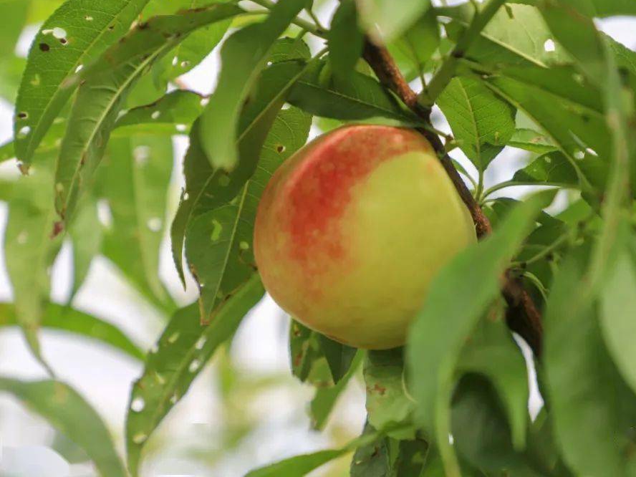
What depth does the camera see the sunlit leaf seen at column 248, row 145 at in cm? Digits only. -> 46.9
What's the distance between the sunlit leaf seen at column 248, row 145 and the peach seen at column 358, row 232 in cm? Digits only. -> 5.9
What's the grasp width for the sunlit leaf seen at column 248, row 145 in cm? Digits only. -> 2.5
